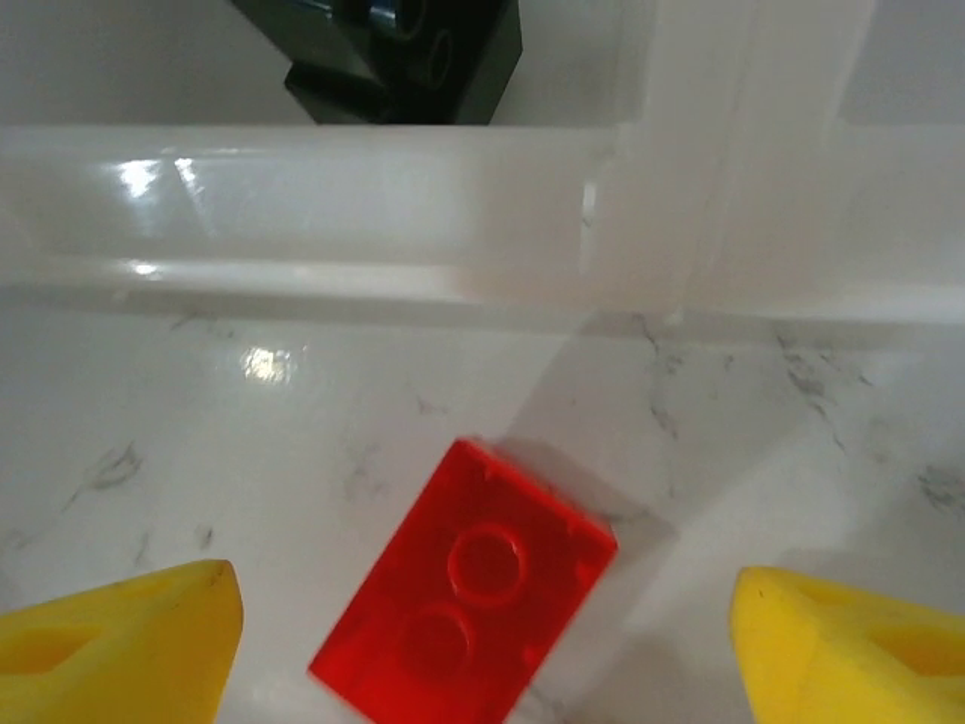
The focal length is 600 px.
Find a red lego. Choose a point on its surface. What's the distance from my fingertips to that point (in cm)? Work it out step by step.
Where the fingertips would meet: at (486, 596), depth: about 9.3 cm
Red lego: at (490, 564), depth: about 9.9 cm
Forward = object depth - fingertip depth = 9.9 - 9.3 = 0.6 cm
Right of the fingertips: about 0.1 cm
Down from the fingertips: about -0.3 cm
Total distance = sqrt(forward^2 + right^2 + down^2) = sqrt(0.6^2 + 0.1^2 + (-0.3)^2) = 0.7 cm
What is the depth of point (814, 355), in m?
0.114
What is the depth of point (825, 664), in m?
0.070
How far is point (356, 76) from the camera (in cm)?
9.1
